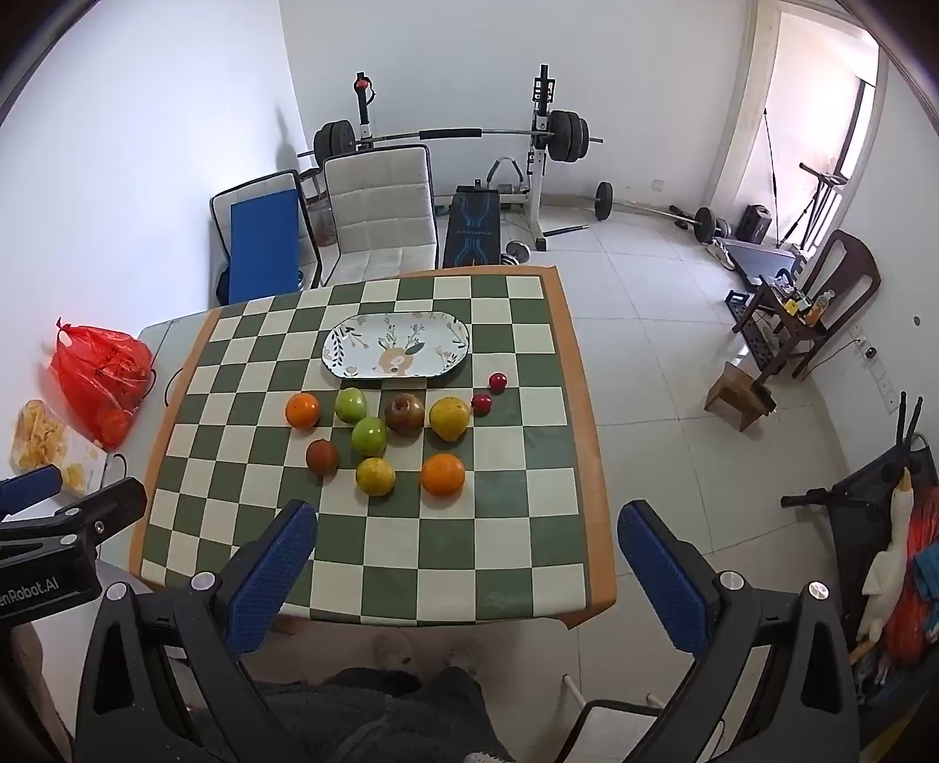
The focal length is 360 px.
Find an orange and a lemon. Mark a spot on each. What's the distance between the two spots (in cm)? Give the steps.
Orange: at (441, 472), depth: about 50.4 cm
Lemon: at (448, 414), depth: about 54.7 cm
Difference in the image plane: about 8.1 cm
Depth difference = 54.7 - 50.4 = 4.3 cm
Total distance = sqrt(difference in the image plane^2 + depth difference^2) = sqrt(8.1^2 + 4.3^2) = 9.2 cm
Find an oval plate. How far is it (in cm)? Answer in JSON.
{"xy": [380, 345], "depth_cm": 67.4}
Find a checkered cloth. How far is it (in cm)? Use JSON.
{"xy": [500, 549], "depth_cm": 48.3}
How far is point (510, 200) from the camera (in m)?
2.19
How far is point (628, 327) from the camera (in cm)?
168.6
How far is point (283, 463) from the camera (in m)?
0.56
